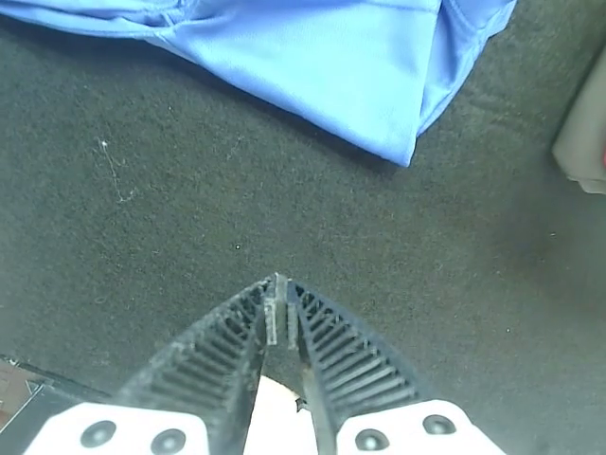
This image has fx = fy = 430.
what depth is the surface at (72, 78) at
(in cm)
22.6
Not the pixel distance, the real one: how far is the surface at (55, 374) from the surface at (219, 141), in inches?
7.3
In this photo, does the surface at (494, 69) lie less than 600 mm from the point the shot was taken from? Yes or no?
Yes.
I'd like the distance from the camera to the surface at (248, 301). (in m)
0.119
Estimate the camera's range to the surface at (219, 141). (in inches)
9.3
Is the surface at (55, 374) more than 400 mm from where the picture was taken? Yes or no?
No.
